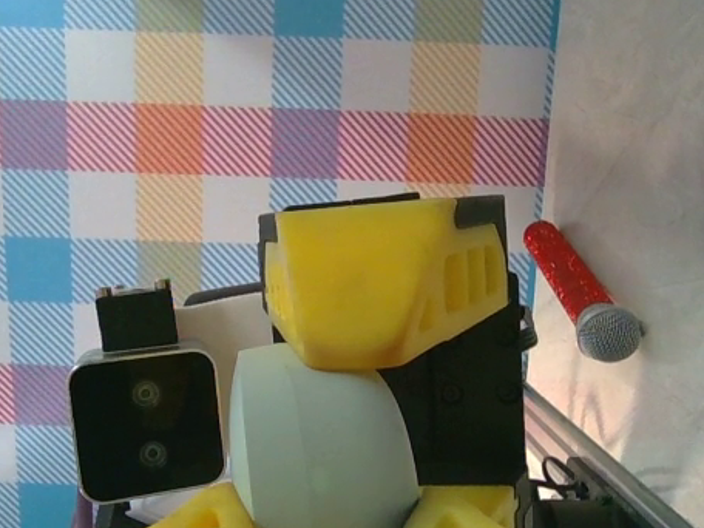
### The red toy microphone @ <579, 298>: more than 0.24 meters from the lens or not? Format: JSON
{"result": true}

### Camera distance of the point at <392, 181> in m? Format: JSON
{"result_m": 0.803}

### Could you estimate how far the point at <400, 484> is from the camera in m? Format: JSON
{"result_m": 0.087}

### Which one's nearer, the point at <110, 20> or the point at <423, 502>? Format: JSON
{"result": "point at <423, 502>"}

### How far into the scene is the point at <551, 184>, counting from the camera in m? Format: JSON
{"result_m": 0.734}

